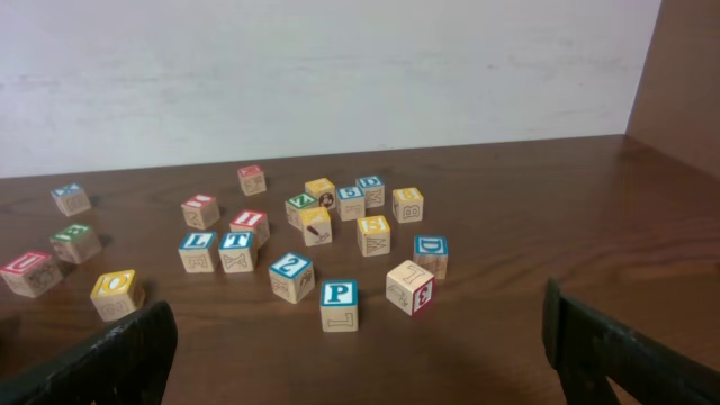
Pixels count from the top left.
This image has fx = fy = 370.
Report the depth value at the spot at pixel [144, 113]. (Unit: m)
0.559 m
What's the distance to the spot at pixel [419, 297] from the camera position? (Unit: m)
0.309 m
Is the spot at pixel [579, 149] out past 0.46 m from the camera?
yes
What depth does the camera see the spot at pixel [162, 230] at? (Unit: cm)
44.2 cm
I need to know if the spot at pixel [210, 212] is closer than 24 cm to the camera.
no
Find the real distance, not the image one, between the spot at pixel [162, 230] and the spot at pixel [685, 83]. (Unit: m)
0.770 m
